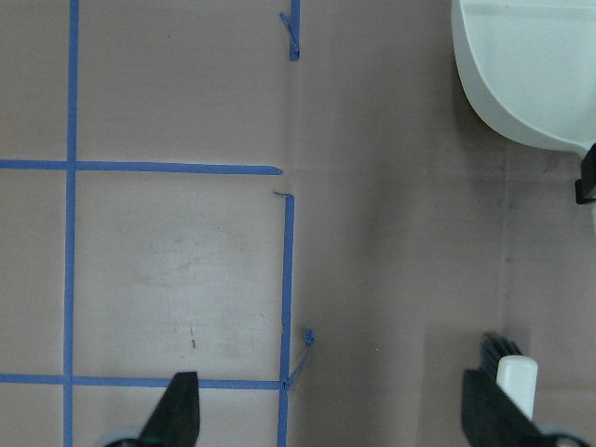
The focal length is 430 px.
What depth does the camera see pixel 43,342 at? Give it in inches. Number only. 18.8
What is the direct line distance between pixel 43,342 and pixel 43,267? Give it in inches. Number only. 3.3
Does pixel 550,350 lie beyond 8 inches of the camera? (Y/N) Y
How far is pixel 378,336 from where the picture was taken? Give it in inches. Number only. 18.9
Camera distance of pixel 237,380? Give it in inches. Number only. 18.9
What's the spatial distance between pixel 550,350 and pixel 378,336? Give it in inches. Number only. 7.7
